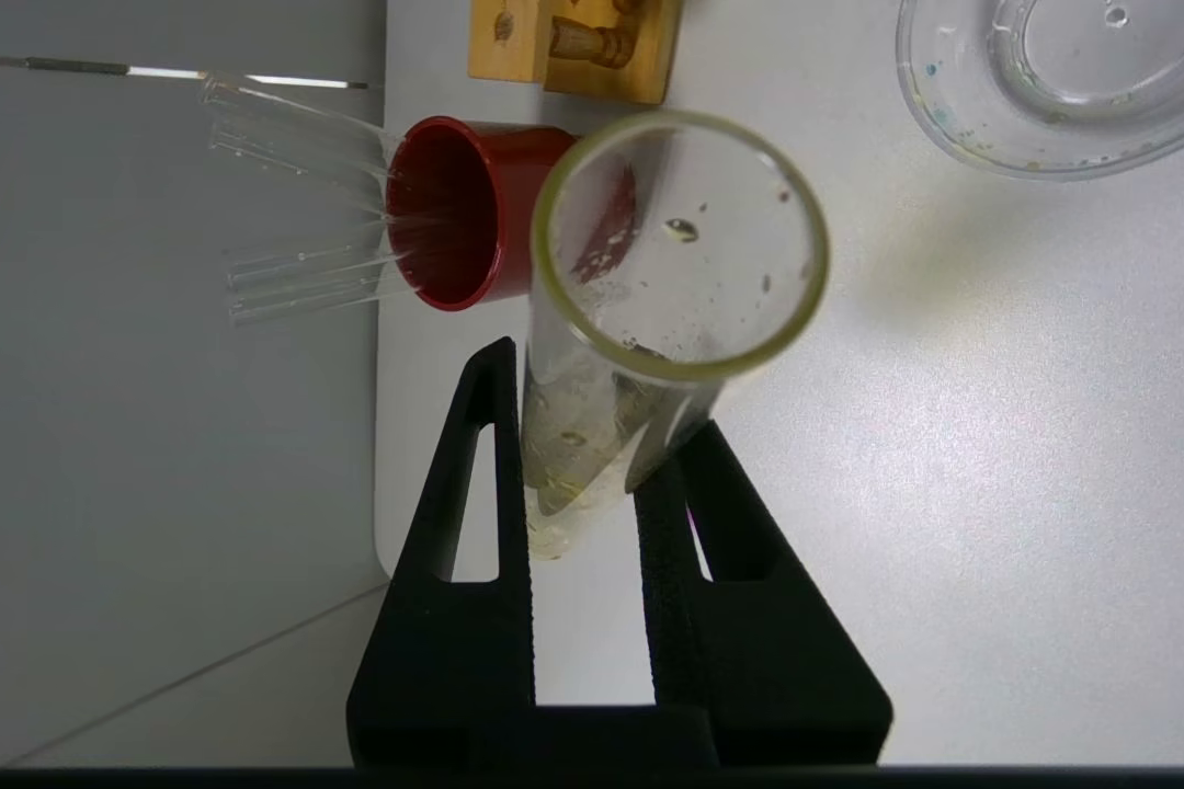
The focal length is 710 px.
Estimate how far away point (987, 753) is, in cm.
27.6
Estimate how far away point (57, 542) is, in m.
0.426
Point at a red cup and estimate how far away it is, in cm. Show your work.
Position in the image: (437, 231)
Endpoints: (434, 307), (491, 124)
Apparent size = sqrt((491 - 434)^2 + (307 - 124)^2) = 192 px
True size: about 8.3 cm
Depth = focal length * true size / apparent size = 710 * 8.3 / 192 = 30.7 cm
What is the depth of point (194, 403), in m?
0.457
